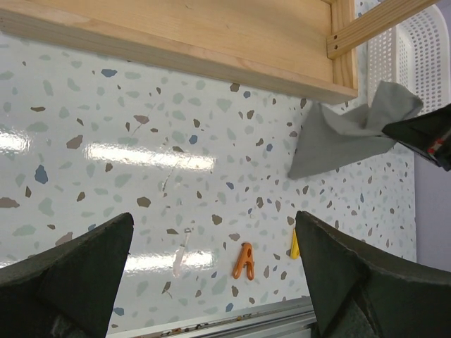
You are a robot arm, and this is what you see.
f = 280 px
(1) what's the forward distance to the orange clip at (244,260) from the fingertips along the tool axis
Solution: 10.3 centimetres.
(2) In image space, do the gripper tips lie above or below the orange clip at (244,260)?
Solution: Above.
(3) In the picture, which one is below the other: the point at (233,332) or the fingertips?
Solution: The point at (233,332).
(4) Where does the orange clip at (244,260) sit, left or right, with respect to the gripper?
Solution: Right.
